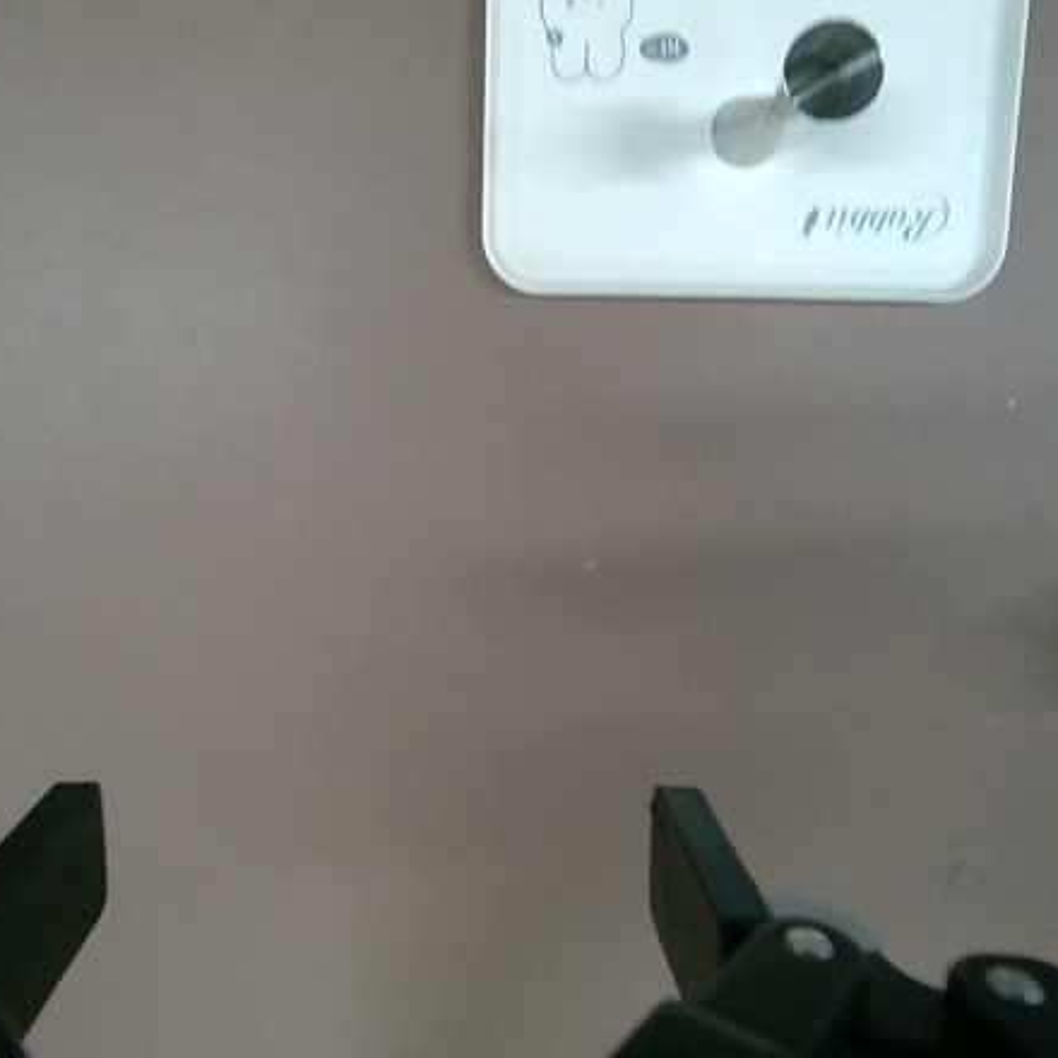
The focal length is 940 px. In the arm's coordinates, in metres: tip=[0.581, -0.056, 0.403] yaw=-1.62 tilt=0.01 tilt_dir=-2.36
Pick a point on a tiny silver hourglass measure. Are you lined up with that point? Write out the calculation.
Tiny silver hourglass measure: at (811, 85)
Where the gripper would land: (412, 528)
Offset right in the picture: about 0.190 m
Offset up in the picture: about 0.218 m
Picture right, in the arm's axes = (cos(yaw), sin(yaw)) = (cos(-1.62), sin(-1.62)) = (-0.049, -0.999)
Picture up, in the arm's axes = (-sin(yaw), cos(yaw)) = (0.999, -0.049)
Move = offset right * picture right + offset up * picture up = 0.190 * (-0.049, -0.999) + 0.218 * (0.999, -0.049) = (0.208, -0.200) m
Goal = tip + move = (0.581, -0.056) + (0.208, -0.200) = (0.789, -0.256) m
Distance to move = sqrt(0.208^2 + (-0.200)^2) = 0.289 m
Lined up (within 0.02 m)? 0.289 >= 0.02, so no
